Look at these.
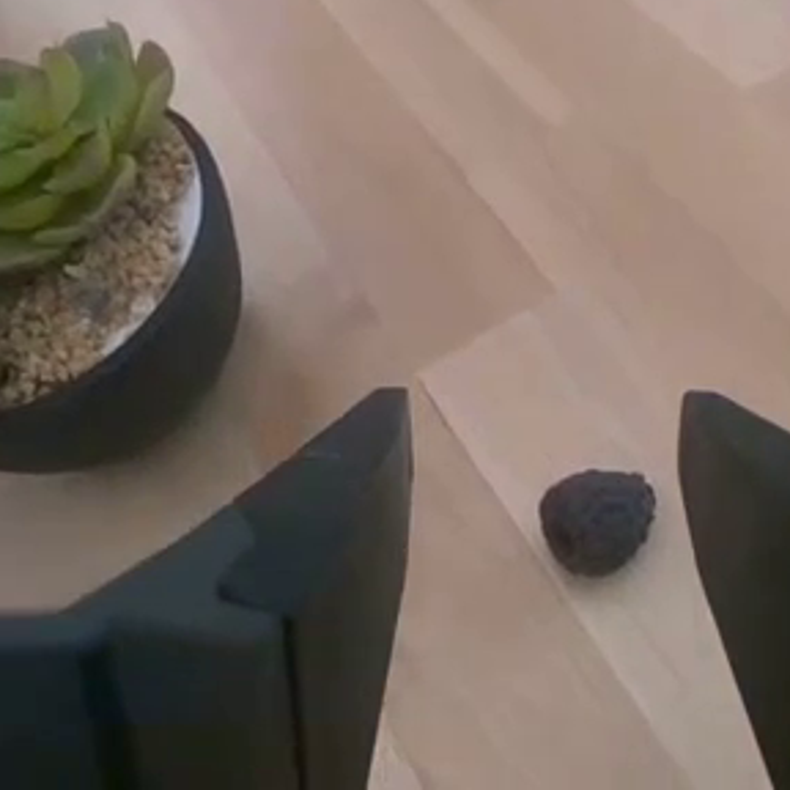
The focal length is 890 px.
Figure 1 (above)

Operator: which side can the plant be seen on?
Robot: left
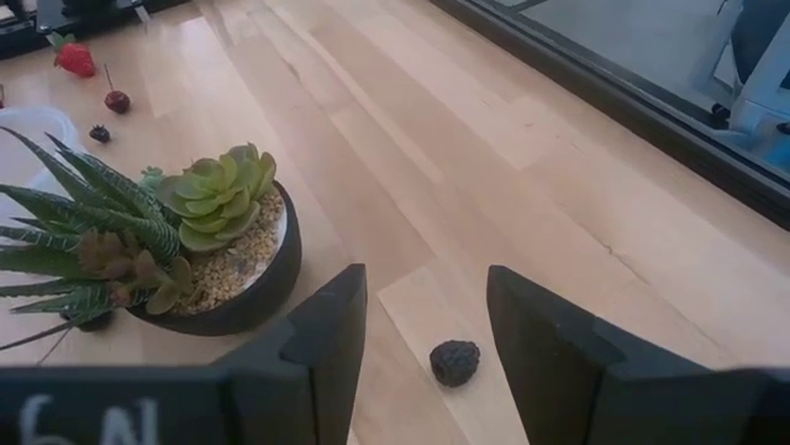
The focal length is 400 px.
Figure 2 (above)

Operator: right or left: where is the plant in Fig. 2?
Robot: left
